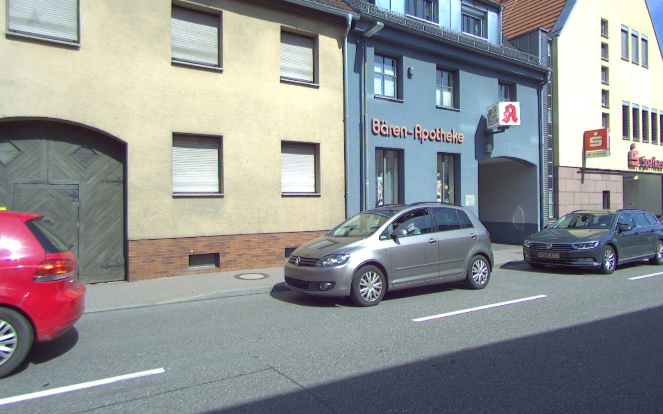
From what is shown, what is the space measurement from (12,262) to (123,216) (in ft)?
15.0

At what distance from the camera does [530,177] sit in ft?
50.7

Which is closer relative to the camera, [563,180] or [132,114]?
[132,114]

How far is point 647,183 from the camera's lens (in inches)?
1159

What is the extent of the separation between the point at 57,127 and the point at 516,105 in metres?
14.1

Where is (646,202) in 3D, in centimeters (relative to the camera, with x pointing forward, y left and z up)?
(2909, -2213, 35)

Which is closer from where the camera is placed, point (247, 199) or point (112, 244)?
point (112, 244)

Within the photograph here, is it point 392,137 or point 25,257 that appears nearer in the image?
point 25,257

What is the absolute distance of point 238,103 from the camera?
897 cm

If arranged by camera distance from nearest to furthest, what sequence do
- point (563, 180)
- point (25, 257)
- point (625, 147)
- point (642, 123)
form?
point (25, 257), point (563, 180), point (625, 147), point (642, 123)

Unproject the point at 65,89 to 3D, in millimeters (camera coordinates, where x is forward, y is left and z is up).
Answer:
(7123, 4847, 2054)

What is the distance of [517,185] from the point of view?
15885mm

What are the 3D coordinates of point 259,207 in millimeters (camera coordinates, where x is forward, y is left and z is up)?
(9282, 1662, -8)

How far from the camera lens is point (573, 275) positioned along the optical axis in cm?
890

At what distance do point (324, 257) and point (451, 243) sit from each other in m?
2.52

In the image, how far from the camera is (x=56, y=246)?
3707 millimetres

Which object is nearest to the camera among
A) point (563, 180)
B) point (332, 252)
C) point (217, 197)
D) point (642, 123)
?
point (332, 252)

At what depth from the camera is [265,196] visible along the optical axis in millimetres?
9338

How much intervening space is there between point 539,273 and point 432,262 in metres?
3.72

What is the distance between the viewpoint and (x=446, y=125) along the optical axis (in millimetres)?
12710

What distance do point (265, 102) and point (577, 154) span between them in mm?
14073

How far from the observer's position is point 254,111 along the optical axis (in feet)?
30.0

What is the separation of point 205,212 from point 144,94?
260 centimetres
